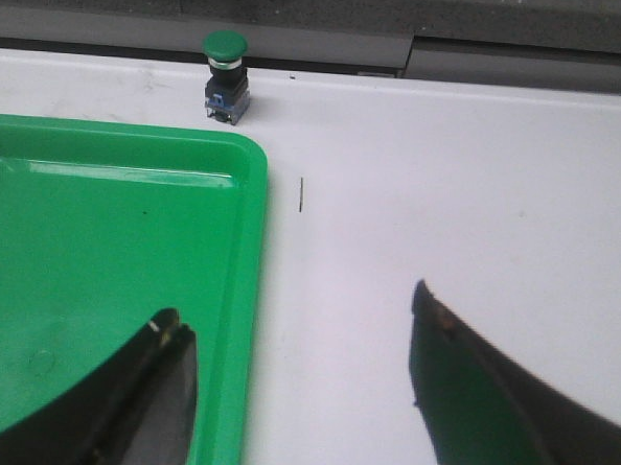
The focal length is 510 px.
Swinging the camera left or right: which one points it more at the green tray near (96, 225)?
left

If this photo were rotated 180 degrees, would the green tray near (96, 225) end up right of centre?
yes

